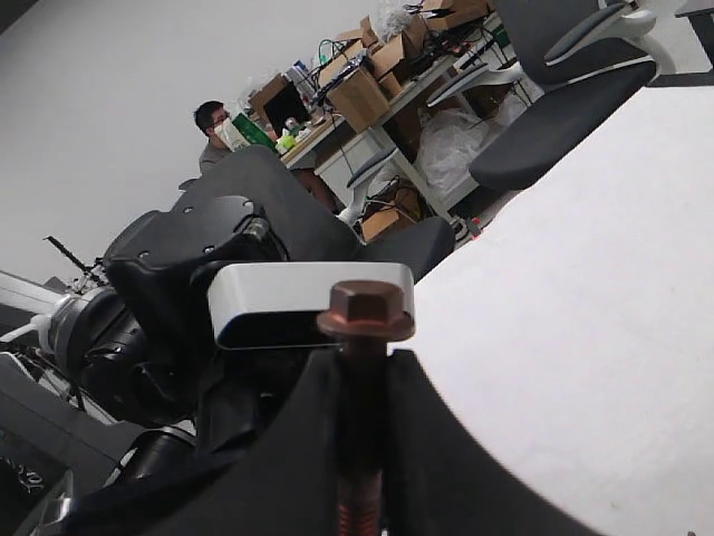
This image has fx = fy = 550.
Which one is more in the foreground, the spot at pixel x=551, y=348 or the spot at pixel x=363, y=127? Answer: the spot at pixel x=551, y=348
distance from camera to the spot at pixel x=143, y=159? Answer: 11.3 feet
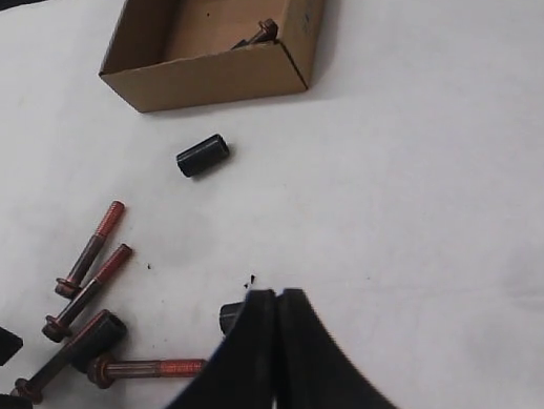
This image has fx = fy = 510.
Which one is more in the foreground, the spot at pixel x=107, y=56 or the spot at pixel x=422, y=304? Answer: the spot at pixel x=422, y=304
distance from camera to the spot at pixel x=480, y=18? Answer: 1.0 feet
